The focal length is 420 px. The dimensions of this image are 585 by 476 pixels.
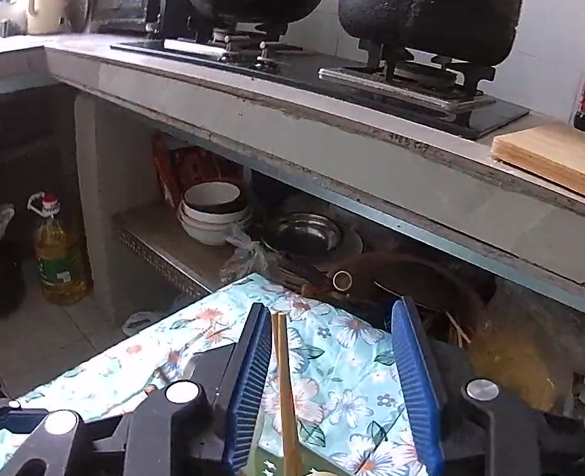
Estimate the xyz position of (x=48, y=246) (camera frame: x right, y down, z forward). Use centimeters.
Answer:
(-72.6, 3.4, 109.2)

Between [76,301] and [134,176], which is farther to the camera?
[76,301]

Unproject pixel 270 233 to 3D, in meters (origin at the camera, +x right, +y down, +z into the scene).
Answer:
(-0.045, -0.009, 0.848)

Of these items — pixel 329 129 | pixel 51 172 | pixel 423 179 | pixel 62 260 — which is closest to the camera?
pixel 423 179

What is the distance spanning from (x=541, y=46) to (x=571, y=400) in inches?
26.42

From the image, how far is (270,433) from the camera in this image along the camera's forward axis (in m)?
0.383

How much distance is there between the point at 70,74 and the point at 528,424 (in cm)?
95.4

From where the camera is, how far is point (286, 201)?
105.4 centimetres

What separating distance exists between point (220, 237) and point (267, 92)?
1.570 ft

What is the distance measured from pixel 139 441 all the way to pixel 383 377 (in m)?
0.407

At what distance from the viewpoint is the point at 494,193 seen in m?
0.321

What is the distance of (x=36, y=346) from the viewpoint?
3.354ft

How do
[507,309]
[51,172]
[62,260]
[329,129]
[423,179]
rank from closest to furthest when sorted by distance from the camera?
[423,179] < [329,129] < [507,309] < [62,260] < [51,172]

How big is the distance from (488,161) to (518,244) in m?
0.076

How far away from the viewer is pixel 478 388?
0.253 feet

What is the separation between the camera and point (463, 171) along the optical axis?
1.090ft

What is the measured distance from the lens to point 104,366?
1.454 feet

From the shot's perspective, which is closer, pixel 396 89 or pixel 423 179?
pixel 423 179

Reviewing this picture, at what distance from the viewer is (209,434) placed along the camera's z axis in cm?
7.6

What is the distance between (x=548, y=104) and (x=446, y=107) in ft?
1.348

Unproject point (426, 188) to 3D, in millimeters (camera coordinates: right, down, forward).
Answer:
(119, -44, 359)

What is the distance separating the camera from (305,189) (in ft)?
1.668

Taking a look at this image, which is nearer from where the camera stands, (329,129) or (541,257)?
(541,257)
